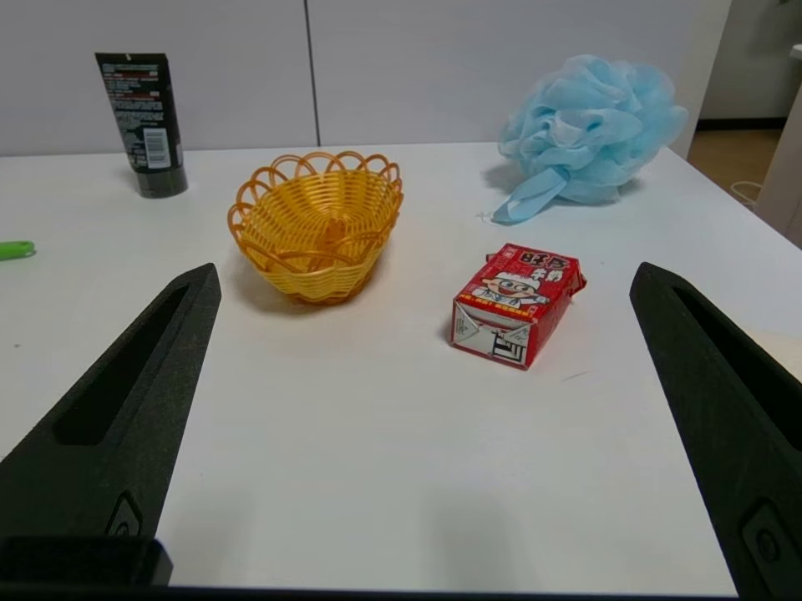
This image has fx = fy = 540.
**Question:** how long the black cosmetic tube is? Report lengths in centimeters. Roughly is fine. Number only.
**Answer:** 13

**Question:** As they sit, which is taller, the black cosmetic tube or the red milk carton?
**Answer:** black cosmetic tube

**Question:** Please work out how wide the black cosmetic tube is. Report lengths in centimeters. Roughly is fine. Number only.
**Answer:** 6

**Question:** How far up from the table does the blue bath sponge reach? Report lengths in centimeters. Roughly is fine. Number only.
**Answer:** 11

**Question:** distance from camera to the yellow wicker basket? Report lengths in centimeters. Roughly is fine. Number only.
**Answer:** 42

